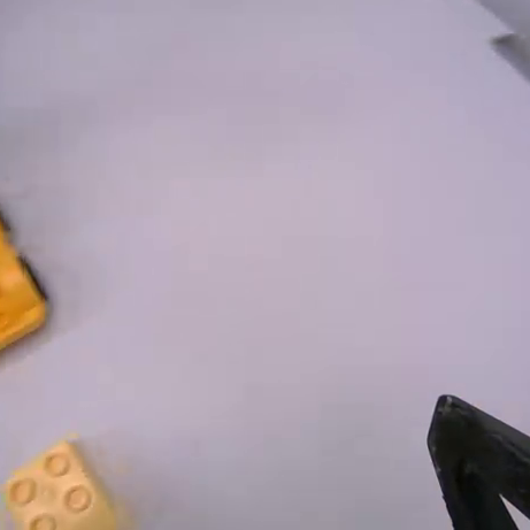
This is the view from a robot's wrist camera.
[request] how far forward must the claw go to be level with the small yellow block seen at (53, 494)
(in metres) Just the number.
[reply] 0.051
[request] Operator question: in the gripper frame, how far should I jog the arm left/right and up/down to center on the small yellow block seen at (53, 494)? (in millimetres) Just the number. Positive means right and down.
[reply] (-64, 93)
